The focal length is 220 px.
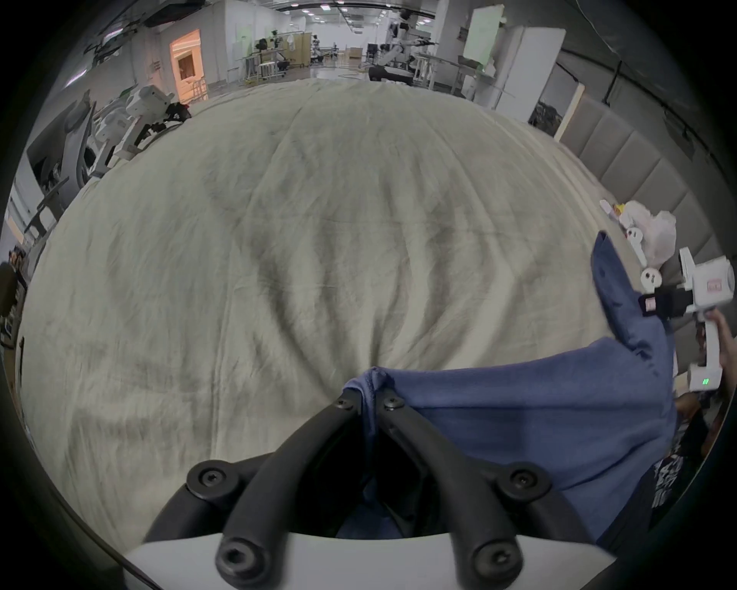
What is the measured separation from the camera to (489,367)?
0.361ft

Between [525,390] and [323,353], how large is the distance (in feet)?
0.410

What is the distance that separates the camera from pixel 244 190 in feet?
0.503

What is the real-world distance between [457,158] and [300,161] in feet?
0.622

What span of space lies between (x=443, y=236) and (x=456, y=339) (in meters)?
0.077

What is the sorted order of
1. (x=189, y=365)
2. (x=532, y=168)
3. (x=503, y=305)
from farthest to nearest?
(x=532, y=168), (x=503, y=305), (x=189, y=365)

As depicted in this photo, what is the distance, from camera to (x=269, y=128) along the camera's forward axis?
0.224 metres

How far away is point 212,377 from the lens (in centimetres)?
8.9

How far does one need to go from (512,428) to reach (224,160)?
1.156 feet

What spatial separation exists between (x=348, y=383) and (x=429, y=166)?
0.219m

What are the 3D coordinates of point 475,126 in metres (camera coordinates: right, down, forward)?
(0.229, -0.364, 0.337)

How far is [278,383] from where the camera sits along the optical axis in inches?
3.68

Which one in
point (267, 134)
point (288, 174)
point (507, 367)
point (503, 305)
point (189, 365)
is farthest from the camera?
point (267, 134)

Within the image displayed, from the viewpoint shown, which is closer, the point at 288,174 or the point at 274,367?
the point at 274,367

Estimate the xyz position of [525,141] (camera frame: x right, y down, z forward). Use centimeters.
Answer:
(41.9, -41.3, 38.4)

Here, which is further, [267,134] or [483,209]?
[267,134]

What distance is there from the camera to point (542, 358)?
0.377 feet

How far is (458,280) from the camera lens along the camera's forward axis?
0.134 metres

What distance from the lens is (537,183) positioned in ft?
0.818

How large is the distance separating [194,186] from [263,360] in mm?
197

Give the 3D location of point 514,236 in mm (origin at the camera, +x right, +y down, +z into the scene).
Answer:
(135, -55, 168)

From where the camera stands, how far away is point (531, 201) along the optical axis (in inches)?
8.28

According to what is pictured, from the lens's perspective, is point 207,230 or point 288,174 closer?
point 207,230
